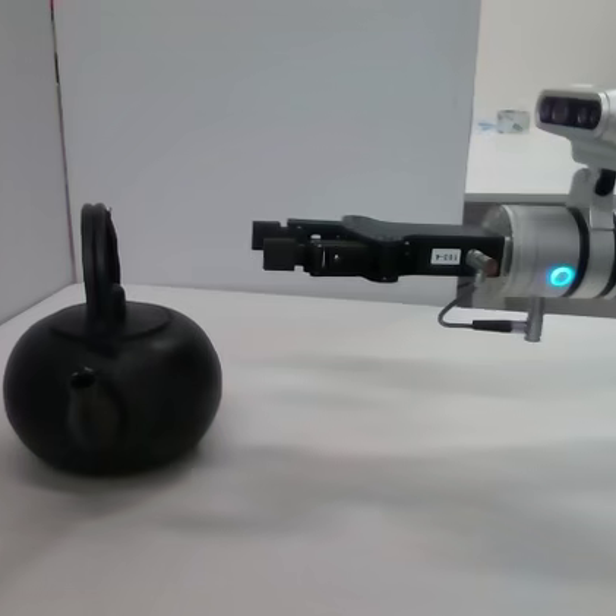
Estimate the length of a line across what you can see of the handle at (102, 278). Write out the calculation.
Physical size ≈ 7.7 cm
Endpoints: (97, 203), (107, 330)
Size in pixels = sqrt((107 - 97)^2 + (330 - 203)^2) = 127 px
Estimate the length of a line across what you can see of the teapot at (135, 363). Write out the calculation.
Physical size ≈ 12.1 cm
Endpoints: (43, 318), (219, 405)
Size in pixels = sqrt((219 - 43)^2 + (405 - 318)^2) = 196 px
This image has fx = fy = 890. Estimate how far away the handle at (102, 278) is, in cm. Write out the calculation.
Distance = focal length * physical size / size in pixels = 890 * 7.7 / 127 = 54.0 cm
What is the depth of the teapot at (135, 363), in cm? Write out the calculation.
Distance = focal length * physical size / size in pixels = 890 * 12.1 / 196 = 54.9 cm
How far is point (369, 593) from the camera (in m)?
0.44
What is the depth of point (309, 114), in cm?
84.2
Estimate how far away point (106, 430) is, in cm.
50.4
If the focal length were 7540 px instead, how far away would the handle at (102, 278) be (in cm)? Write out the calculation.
Distance = focal length * physical size / size in pixels = 7540 * 7.7 / 127 = 457.1 cm
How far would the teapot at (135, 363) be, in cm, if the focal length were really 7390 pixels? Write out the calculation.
Distance = focal length * physical size / size in pixels = 7390 * 12.1 / 196 = 456.2 cm
